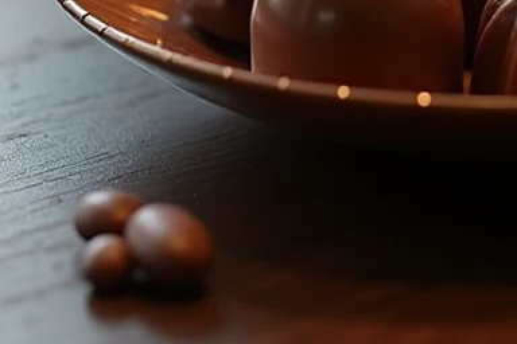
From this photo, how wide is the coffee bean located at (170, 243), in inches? roughly 0.4 inches
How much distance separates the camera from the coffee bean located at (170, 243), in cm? It's about 39.3 centimeters away.
